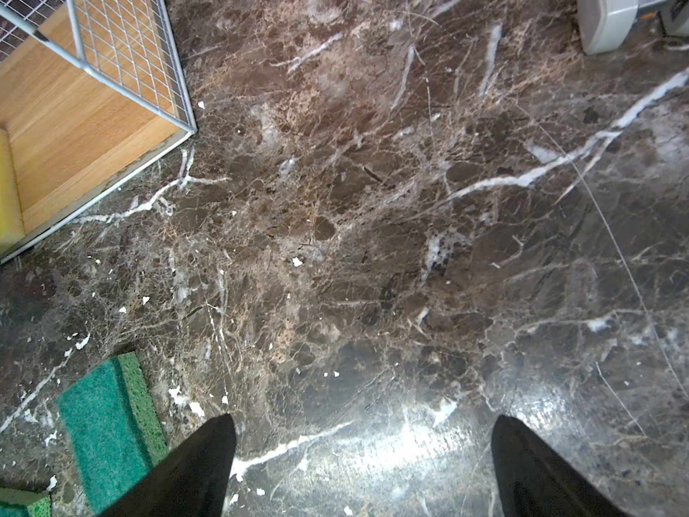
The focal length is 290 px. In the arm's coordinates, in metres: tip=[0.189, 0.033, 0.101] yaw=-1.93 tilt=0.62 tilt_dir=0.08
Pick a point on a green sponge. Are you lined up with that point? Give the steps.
Green sponge: pixel (107, 410)
Where the gripper would land if lowered vertically: (406, 363)
Offset right in the image ≈ -0.238 m
Offset up in the image ≈ -0.046 m
Image right, in the arm's axes = (cos(yaw), sin(yaw)) = (cos(-1.93), sin(-1.93)) = (-0.352, -0.936)
Image up, in the arm's axes = (-sin(yaw), cos(yaw)) = (0.936, -0.352)
Move = offset right × image right + offset up × image up = -0.238 × (-0.352, -0.936) + (-0.046) × (0.936, -0.352) = (0.041, 0.239) m
Target = tip + move = (0.189, 0.033) + (0.041, 0.239) = (0.230, 0.272) m
Length of the move = √(0.041² + 0.239²) = 0.242 m
Lined up (within 0.02 m)? 0.242 ≥ 0.02, so no
